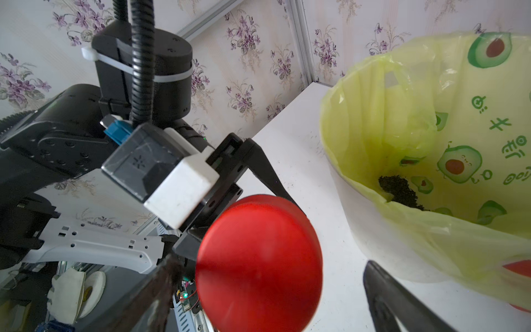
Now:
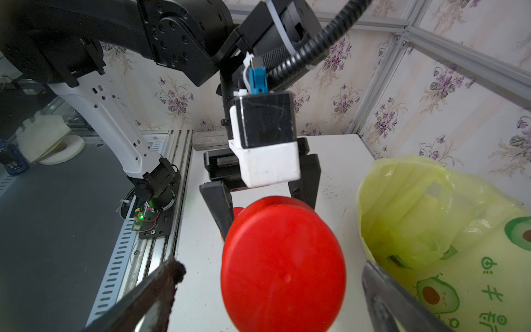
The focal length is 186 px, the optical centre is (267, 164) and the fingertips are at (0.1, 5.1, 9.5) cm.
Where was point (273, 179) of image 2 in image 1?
[189, 205]
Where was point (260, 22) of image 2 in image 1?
[113, 77]
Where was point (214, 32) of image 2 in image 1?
[93, 116]
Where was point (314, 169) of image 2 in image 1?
[254, 152]
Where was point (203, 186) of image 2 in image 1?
[179, 246]
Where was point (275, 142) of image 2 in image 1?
[165, 174]
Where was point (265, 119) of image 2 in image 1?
[139, 165]
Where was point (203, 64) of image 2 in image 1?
[102, 149]
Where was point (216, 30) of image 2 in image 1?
[94, 113]
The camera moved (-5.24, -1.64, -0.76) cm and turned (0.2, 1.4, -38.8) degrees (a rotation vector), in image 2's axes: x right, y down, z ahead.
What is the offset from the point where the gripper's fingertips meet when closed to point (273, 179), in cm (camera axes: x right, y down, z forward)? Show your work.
Same point in image 1: (189, 205)
Lens distortion: small
Without the rotation = (189, 205) rotated by (-0.2, -1.4, 38.8) degrees = (175, 146)
Shift in x = 175 - 273 = -98 px
Pixels from centre = 175 - 267 = -92 px
Depth = (focal length * move right - pixels from centre * move ahead) / shift = (186 * (-5.24) - (-92) * (-0.76)) / (-98) = (-974.64 - 69.92) / (-98) = -1044.56 / (-98) = 10.7 cm
Right of the camera = (x - centre x) * depth / focal length = (273 - 267) * 10.7 / 186 = 0.3 cm
Down from the camera = (y - centre y) * depth / focal length = (179 - 164) * 10.7 / 186 = 0.9 cm
From the fingertips = (right, down, depth) - fingertips = (0.3, 0.9, 10.7) - (0.1, 5.1, 9.5) = (0.2, -4.2, 1.2) cm
Between the fingers? no
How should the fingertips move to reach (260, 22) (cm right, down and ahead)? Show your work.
Same point in image 1: (113, 77)
Lens distortion: small
Without the rotation = (113, 77) rotated by (-0.2, -1.4, 38.8) degrees = (196, -3)
Shift in x = 196 - 260 = -64 px
Pixels from centre = 196 - 267 = -71 px
Depth = (focal length * move right - pixels from centre * move ahead) / shift = (186 * (-5.24) - (-71) * (-0.76)) / (-64) = (-974.64 - 53.96) / (-64) = -1028.6 / (-64) = 16.1 cm
Right of the camera: about -0.6 cm
Down from the camera: about -11.5 cm
From the fingertips = (right, down, depth) - fingertips = (-0.6, -11.5, 16.1) - (0.1, 5.1, 9.5) = (-0.7, -16.6, 6.6) cm
Between the fingers? no
